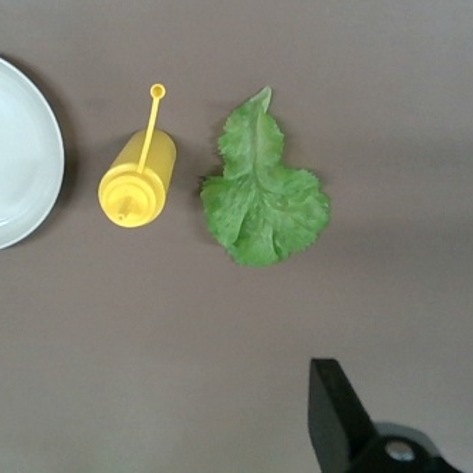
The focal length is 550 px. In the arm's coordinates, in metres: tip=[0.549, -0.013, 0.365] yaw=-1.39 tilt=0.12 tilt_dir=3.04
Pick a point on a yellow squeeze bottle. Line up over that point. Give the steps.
Yellow squeeze bottle: pixel (134, 186)
Spot straight below the gripper: (186, 144)
Error right in the image: about -0.032 m
Error up in the image: about 0.000 m
Image right, in the arm's axes = (cos(yaw), sin(yaw)) = (cos(-1.39), sin(-1.39)) = (0.180, -0.984)
Image up, in the arm's axes = (-sin(yaw), cos(yaw)) = (0.984, 0.180)
Move = error right * image right + error up * image up = -0.032 * (0.180, -0.984) + 0.000 * (0.984, 0.180) = (-0.006, 0.031) m
Target = tip + move = (0.549, -0.013) + (-0.006, 0.031) = (0.543, 0.018) m
Length of the move = sqrt((-0.006)^2 + 0.031^2) = 0.032 m
Lined up to begin with (within 0.02 m)? 0.032 >= 0.02, so no
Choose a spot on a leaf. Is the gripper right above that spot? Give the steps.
Leaf: pixel (266, 208)
Spot straight below the gripper: (186, 144)
Error right in the image: about 0.076 m
Error up in the image: about -0.060 m
Image right, in the arm's axes = (cos(yaw), sin(yaw)) = (cos(-1.39), sin(-1.39)) = (0.180, -0.984)
Image up, in the arm's axes = (-sin(yaw), cos(yaw)) = (0.984, 0.180)
Move = error right * image right + error up * image up = 0.076 * (0.180, -0.984) + (-0.060) * (0.984, 0.180) = (-0.045, -0.086) m
Target = tip + move = (0.549, -0.013) + (-0.045, -0.086) = (0.504, -0.099) m
Length of the move = sqrt((-0.045)^2 + (-0.086)^2) = 0.097 m
Lined up (within 0.02 m)? 0.097 >= 0.02, so no
